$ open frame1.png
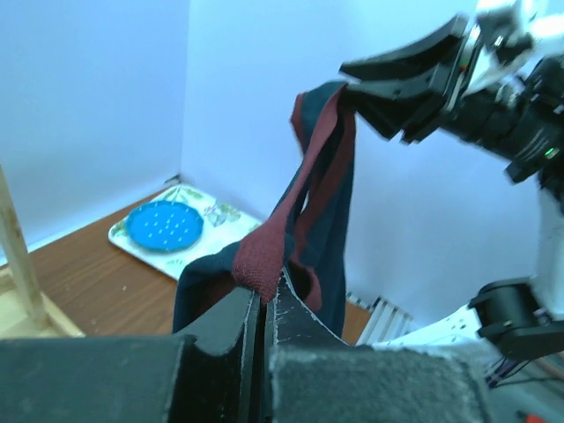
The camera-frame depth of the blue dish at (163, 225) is 35.9 inches.
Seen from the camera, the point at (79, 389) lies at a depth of 1.2 inches.
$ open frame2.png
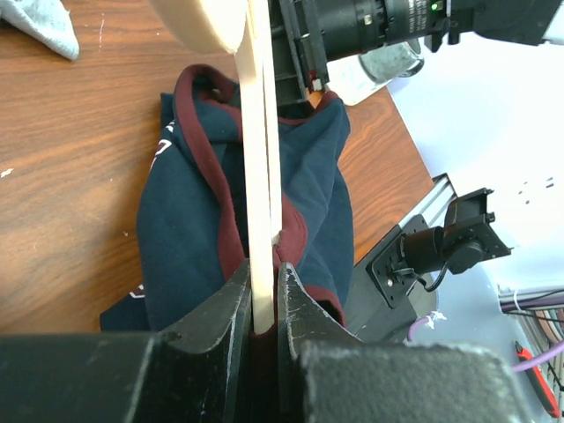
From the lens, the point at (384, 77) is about 24.7 inches away.
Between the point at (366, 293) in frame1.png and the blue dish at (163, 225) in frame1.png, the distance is 22.5 inches.
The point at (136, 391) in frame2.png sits 1.4 inches from the camera.
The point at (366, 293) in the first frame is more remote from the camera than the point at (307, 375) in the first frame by 35.1 inches.
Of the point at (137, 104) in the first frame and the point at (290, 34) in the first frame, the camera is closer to the point at (290, 34) in the first frame.
